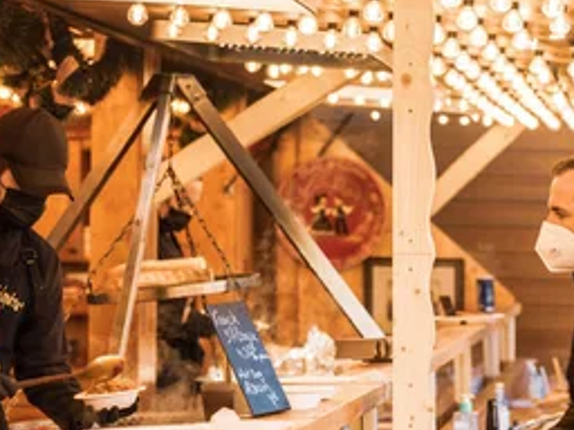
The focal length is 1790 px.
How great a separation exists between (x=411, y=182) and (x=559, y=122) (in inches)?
371

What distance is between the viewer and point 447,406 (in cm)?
930

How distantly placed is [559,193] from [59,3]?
3.52 m

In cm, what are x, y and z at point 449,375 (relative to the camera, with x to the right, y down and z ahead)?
(90, 89, 990)

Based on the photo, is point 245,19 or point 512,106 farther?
point 512,106

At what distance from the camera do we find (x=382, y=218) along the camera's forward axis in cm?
1495

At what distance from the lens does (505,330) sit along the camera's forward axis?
14.3 m

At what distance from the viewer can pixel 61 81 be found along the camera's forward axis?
27.6 feet

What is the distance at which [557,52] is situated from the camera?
9.15 m

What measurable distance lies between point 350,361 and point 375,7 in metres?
1.45

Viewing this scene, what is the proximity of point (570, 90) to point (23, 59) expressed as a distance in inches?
178

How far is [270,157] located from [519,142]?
2.45m

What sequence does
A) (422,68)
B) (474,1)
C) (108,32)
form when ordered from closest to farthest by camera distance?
(422,68), (474,1), (108,32)

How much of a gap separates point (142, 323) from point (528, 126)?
504cm

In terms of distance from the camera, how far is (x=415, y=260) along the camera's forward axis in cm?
505

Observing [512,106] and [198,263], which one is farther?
[512,106]

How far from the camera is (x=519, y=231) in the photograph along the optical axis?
626 inches

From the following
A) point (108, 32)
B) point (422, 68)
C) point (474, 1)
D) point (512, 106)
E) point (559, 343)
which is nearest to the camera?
point (422, 68)

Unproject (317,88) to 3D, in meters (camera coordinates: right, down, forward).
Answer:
(0.16, -0.67, 9.58)

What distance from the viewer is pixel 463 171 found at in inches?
562

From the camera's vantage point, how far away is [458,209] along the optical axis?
16.0 meters

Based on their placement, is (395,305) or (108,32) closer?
(395,305)

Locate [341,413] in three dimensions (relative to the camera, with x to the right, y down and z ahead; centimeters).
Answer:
(15, 56, 500)
